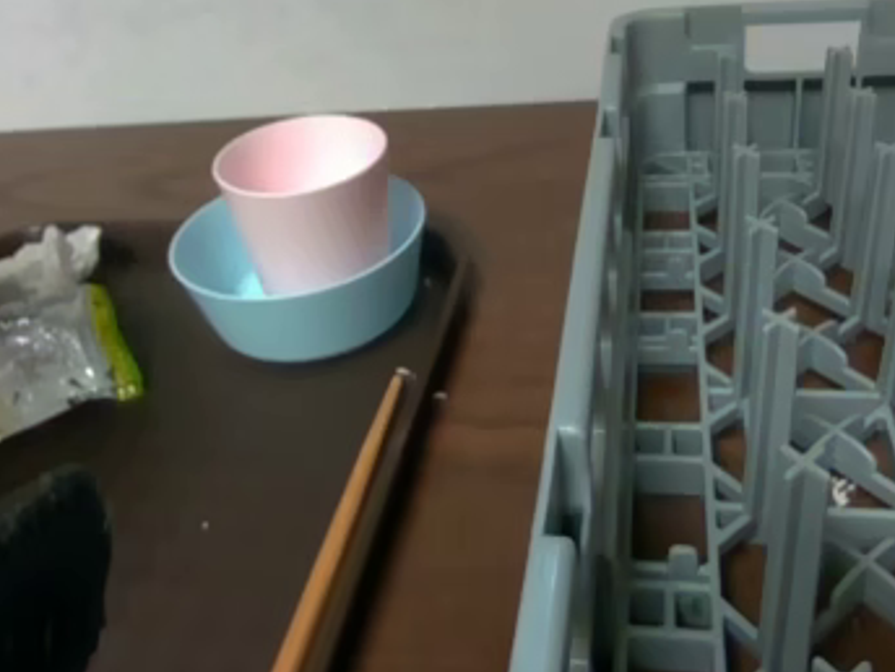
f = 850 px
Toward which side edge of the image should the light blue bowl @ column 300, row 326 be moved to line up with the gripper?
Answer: right
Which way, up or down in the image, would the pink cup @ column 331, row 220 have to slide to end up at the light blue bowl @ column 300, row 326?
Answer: down
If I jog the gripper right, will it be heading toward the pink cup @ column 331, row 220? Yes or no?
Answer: no
